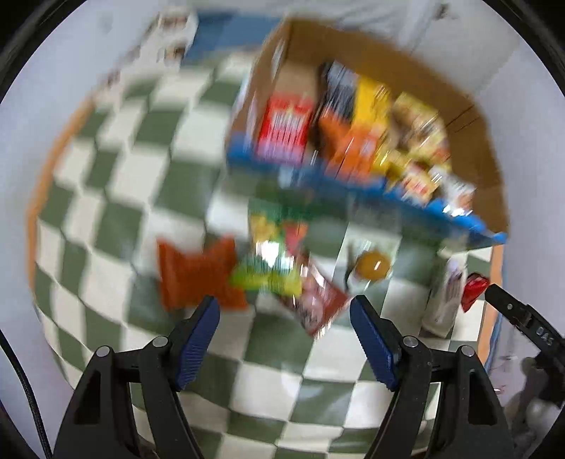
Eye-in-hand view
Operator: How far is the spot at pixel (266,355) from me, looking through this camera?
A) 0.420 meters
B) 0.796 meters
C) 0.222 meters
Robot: C)
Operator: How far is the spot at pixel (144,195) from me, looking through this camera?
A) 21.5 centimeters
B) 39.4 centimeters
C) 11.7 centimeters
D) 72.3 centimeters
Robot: A)
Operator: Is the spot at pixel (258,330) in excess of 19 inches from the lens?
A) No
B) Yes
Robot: A)
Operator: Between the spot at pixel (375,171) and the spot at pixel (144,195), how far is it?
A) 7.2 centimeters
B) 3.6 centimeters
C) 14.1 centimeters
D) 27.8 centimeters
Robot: D)
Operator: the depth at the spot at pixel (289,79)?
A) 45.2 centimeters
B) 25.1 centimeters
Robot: B)
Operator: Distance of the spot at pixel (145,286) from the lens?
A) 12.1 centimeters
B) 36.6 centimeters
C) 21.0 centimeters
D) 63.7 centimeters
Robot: C)
